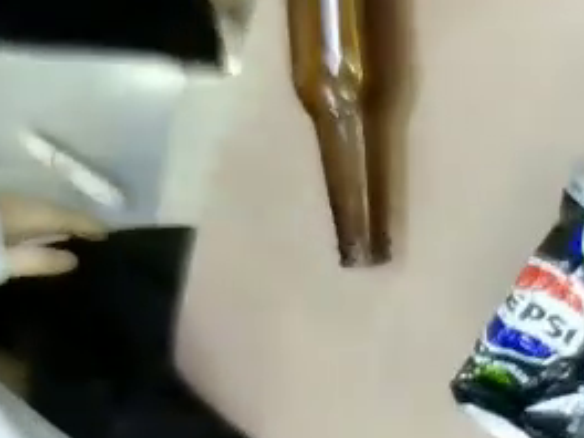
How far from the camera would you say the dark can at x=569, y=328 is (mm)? 299
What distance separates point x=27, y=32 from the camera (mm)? 1300
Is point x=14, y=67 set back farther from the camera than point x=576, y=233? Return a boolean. true
